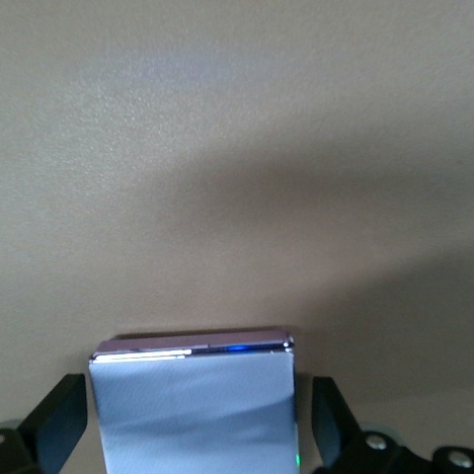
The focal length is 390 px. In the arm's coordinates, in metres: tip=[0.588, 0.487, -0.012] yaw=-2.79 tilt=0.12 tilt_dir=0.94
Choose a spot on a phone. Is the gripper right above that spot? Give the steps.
Phone: at (196, 409)
Where the gripper would land: (203, 387)
Gap right in the image: about 0.001 m
Gap up in the image: about 0.004 m
Image right, in the arm's axes = (cos(yaw), sin(yaw)) = (cos(-2.79), sin(-2.79)) = (-0.939, -0.344)
Image up, in the arm's axes = (-sin(yaw), cos(yaw)) = (0.344, -0.939)
Move = gap right * image right + gap up * image up = 0.001 * (-0.939, -0.344) + 0.004 * (0.344, -0.939) = (0.000, -0.004) m
New position = tip + move = (0.588, 0.487) + (0.000, -0.004) = (0.588, 0.483) m
Length of the move = sqrt(0.000^2 + (-0.004)^2) = 0.004 m
Lined up (within 0.02 m)? 0.004 < 0.02, so yes
